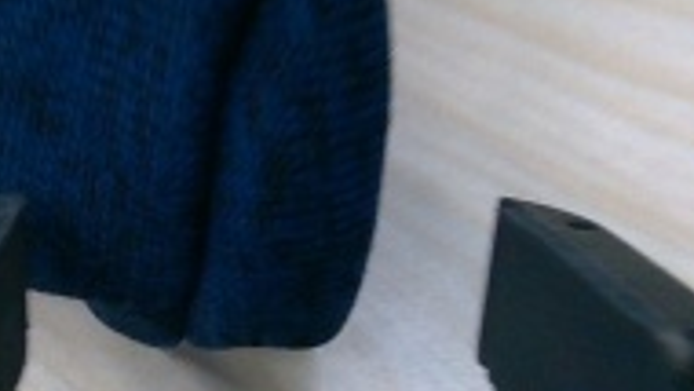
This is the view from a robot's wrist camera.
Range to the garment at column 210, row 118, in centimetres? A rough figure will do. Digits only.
12
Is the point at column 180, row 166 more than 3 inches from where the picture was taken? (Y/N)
Y
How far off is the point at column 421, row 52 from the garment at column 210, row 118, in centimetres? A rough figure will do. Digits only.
8
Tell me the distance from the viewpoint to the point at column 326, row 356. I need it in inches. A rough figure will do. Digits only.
6
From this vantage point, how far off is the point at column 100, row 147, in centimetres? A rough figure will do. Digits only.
11
